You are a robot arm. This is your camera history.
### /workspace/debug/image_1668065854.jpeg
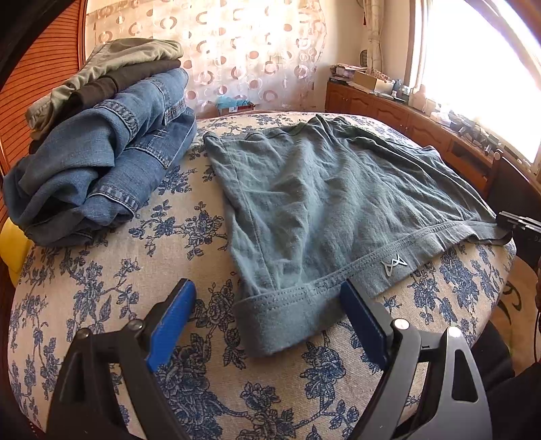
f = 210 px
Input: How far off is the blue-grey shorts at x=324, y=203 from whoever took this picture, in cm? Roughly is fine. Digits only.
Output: 16
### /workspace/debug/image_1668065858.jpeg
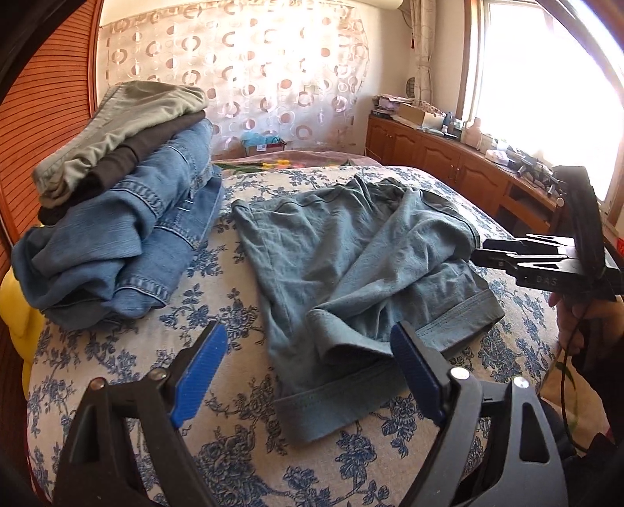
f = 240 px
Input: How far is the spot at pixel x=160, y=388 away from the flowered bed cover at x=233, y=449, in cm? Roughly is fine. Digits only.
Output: 8
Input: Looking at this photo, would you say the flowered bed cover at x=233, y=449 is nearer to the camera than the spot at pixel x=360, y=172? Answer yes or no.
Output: yes
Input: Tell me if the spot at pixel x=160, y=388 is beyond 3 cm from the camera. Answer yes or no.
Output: yes
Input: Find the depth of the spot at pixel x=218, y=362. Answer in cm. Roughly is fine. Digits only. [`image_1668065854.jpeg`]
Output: 9
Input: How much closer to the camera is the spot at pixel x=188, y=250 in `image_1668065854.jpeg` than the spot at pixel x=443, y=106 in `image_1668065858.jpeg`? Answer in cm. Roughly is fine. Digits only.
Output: 140
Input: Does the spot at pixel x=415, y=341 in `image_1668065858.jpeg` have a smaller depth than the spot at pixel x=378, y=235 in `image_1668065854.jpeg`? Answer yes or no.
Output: yes
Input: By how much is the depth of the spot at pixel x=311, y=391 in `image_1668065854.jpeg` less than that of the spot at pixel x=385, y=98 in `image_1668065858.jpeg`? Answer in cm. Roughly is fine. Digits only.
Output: 166
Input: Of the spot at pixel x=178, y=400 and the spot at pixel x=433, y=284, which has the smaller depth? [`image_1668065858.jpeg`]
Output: spot at pixel x=178, y=400
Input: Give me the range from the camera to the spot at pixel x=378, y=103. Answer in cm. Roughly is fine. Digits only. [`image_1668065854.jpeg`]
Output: 131
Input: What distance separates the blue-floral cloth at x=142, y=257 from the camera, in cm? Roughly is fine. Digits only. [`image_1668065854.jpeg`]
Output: 13
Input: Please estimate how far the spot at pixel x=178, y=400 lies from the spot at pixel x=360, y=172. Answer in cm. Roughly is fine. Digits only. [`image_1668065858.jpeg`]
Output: 45
